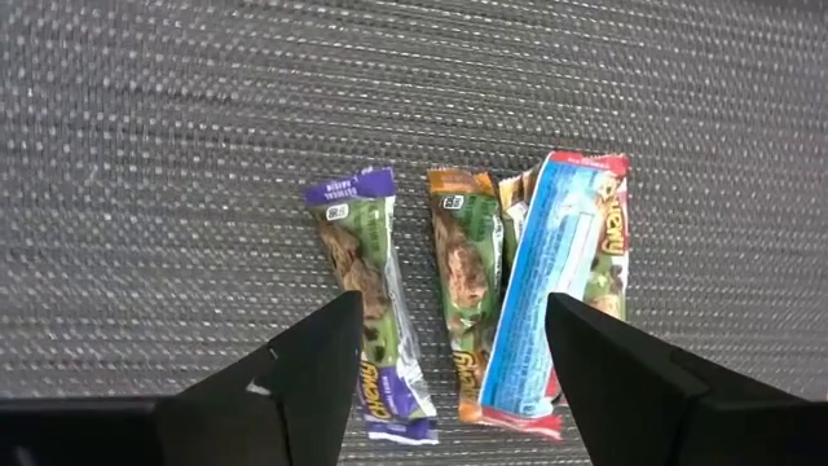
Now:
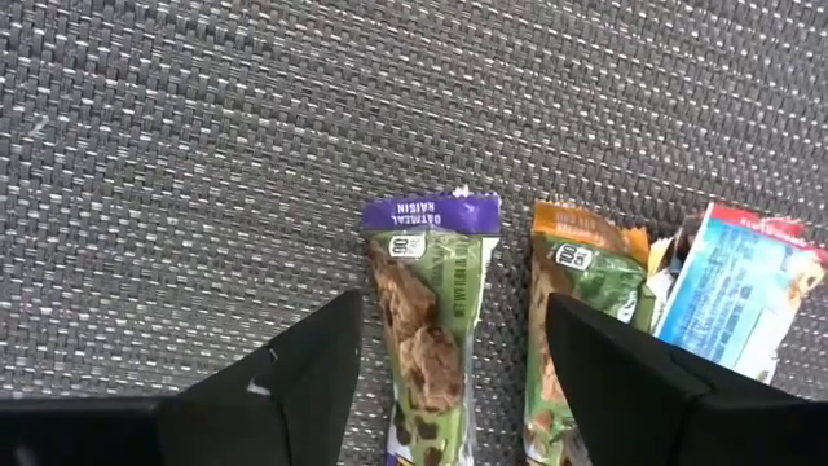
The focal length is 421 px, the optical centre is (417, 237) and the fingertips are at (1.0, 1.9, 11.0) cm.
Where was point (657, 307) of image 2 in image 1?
[517, 226]
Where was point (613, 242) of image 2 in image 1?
[474, 186]
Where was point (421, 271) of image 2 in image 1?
[348, 226]
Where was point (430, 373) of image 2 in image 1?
[365, 293]
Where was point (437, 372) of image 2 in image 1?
[370, 291]
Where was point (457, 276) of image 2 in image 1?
[370, 224]
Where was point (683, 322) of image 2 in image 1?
[534, 233]
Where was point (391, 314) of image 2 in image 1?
[335, 260]
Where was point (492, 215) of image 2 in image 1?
[388, 182]
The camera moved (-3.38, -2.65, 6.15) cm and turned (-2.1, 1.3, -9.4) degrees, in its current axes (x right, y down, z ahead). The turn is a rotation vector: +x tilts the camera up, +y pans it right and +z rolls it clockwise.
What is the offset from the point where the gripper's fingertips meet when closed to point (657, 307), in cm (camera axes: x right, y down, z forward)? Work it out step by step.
Same point in image 1: (517, 226)
Lens distortion: small
Without the rotation = (517, 226) rotated by (2.1, -1.3, 9.4) degrees = (509, 226)
Disparity in x = 509 − 657 = -148 px
Pixels from centre = 509 − 417 = 92 px
Depth = (focal length × move right − pixels from centre × move ahead) ÷ disparity = (421 × (-3.38) − 92 × 6.15) ÷ (-148) = (-1422.98 − 565.8) ÷ (-148) = -1988.78 ÷ (-148) = 13.4 cm
Right of the camera = (x − centre x) × depth ÷ focal length = (657 − 417) × 13.4 ÷ 421 = 7.6 cm
Down from the camera = (y − centre y) × depth ÷ focal length = (307 − 237) × 13.4 ÷ 421 = 2.2 cm
Offset = (right, down, depth) − fingertips = (7.6, 2.2, 13.4) − (1.0, 1.9, 11.0) = (6.6, 0.3, 2.4) cm
If I closed now, would that point be between the fingertips? no
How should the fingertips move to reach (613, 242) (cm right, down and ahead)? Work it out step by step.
Same point in image 1: (474, 186)
Lens distortion: small
Without the rotation = (474, 186) rotated by (2.1, -1.3, 9.4) degrees = (473, 180)
Disparity in x = 473 − 613 = -140 px
Pixels from centre = 473 − 417 = 56 px
Depth = (focal length × move right − pixels from centre × move ahead) ÷ disparity = (421 × (-3.38) − 56 × 6.15) ÷ (-140) = (-1422.98 − 344.4) ÷ (-140) = -1767.38 ÷ (-140) = 12.6 cm
Right of the camera = (x − centre x) × depth ÷ focal length = (613 − 417) × 12.6 ÷ 421 = 5.9 cm
Down from the camera = (y − centre y) × depth ÷ focal length = (242 − 237) × 12.6 ÷ 421 = 0.1 cm
Offset = (right, down, depth) − fingertips = (5.9, 0.1, 12.6) − (1.0, 1.9, 11.0) = (4.9, -1.8, 1.6) cm
If I closed now, would that point be between the fingertips? no
